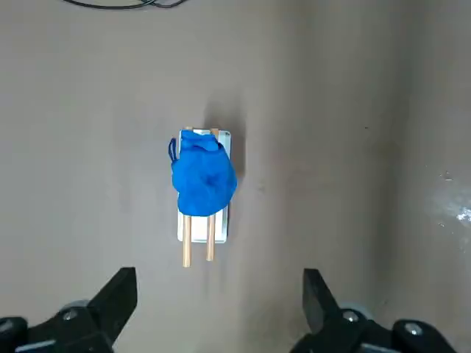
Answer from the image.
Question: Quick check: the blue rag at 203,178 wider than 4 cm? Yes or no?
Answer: Yes.

